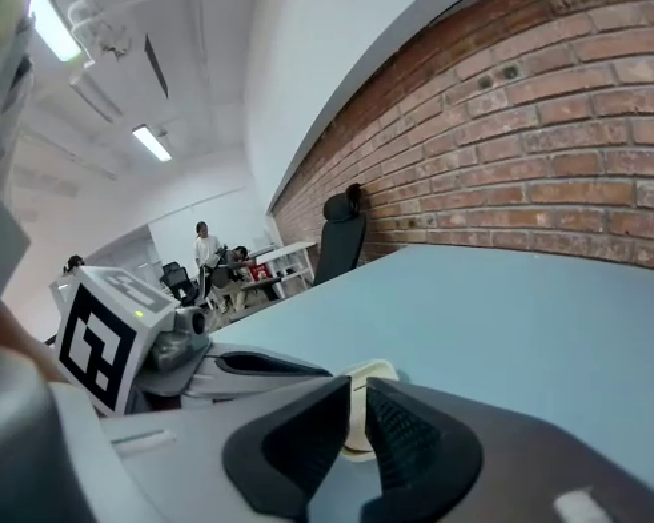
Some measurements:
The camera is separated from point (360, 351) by 27.7 centimetres.
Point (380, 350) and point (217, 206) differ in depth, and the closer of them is point (380, 350).
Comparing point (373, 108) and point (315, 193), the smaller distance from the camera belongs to point (373, 108).
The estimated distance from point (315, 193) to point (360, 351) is 148.2 centimetres.
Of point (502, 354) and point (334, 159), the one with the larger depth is point (334, 159).
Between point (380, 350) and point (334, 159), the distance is 111.0 centimetres.
